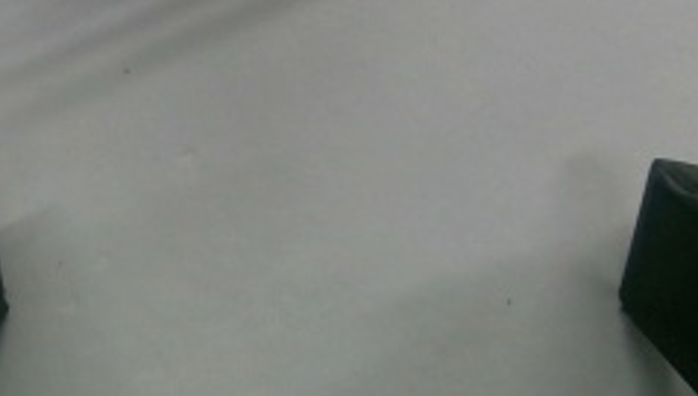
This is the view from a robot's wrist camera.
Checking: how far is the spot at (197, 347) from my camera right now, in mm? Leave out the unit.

94

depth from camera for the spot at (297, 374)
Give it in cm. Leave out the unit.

9.5

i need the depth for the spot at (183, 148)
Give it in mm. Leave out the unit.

105

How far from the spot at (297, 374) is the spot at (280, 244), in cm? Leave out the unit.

2.0

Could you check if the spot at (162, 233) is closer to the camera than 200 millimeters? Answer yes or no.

yes

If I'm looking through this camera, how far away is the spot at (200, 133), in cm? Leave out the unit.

10.6

